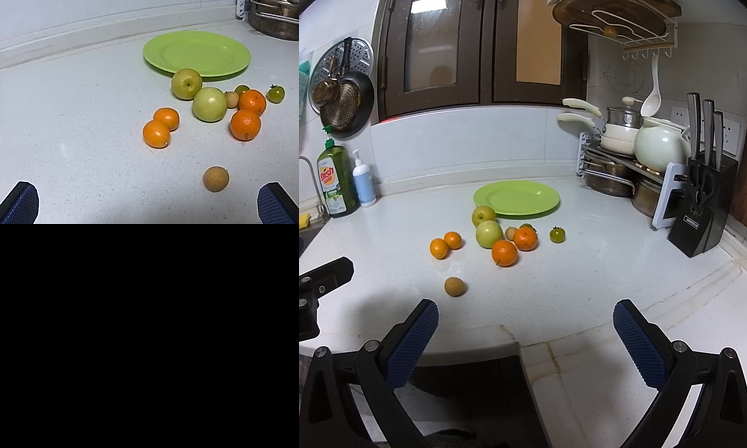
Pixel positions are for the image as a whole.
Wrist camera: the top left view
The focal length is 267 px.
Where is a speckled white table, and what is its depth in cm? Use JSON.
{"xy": [65, 118], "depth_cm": 39.9}
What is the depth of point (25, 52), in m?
0.571
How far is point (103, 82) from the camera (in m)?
0.481
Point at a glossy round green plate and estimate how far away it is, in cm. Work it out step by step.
Pixel: (196, 52)
Edges: (142, 48), (250, 60)
Apparent size = sqrt((250 - 142)**2 + (60 - 48)**2) = 109 px
True size ~ 22.4 cm
Distance from the camera = focal length * true size / apparent size = 267 * 22.4 / 109 = 54.9 cm
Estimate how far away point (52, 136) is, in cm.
36.5
